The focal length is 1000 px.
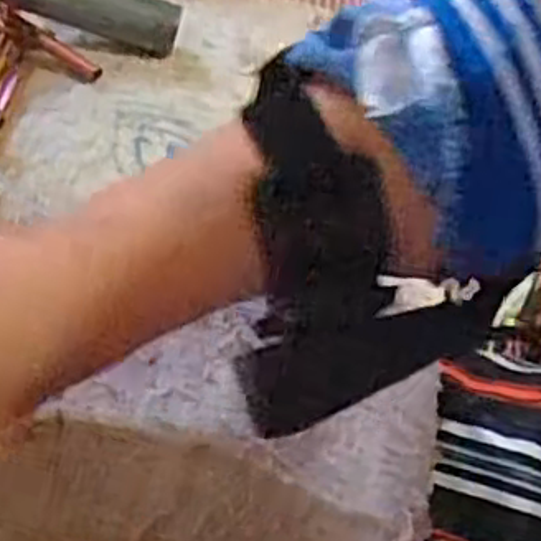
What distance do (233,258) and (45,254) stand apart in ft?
0.181

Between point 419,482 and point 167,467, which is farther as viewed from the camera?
point 419,482

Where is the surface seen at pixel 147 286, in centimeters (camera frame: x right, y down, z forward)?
(-3.6, 0.5, 28.8)

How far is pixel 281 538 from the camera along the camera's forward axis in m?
0.322

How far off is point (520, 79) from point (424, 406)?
152 mm

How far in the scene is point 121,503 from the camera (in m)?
0.312

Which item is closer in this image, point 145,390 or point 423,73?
point 423,73

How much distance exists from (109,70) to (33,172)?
74mm

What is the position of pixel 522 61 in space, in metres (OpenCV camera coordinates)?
(0.064, -0.053, 0.273)

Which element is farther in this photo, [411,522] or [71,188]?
[71,188]

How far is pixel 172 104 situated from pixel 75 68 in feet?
0.163

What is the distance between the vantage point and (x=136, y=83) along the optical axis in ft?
1.524

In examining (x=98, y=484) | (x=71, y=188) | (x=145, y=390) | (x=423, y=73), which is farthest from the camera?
(x=71, y=188)

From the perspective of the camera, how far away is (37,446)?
32.8 centimetres

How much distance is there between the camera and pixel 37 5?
46.5cm

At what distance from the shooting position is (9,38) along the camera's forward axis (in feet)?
1.586

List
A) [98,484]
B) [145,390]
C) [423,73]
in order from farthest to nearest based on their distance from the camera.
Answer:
[145,390] > [98,484] > [423,73]

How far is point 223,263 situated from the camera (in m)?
0.291

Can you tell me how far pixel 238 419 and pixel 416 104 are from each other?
127mm

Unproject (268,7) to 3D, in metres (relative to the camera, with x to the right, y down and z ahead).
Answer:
(-0.003, -0.132, 0.524)

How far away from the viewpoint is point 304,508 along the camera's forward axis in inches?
13.17

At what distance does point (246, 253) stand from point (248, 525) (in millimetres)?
91

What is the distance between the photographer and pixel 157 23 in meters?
0.476
